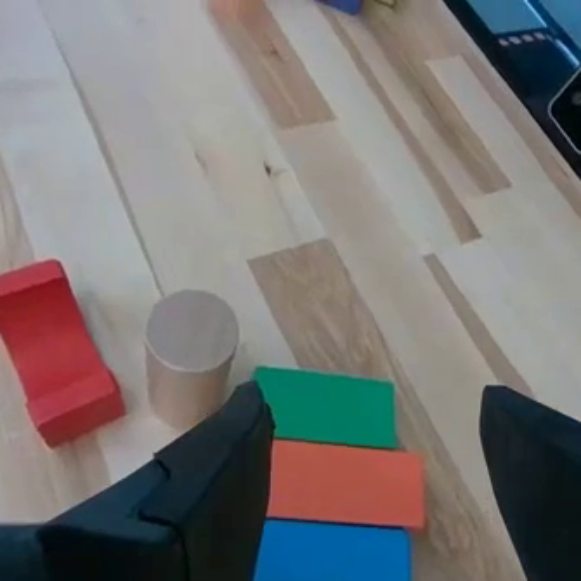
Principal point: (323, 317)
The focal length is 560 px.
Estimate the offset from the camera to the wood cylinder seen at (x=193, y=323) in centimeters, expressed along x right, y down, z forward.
(-4.3, 0.2, 18.3)
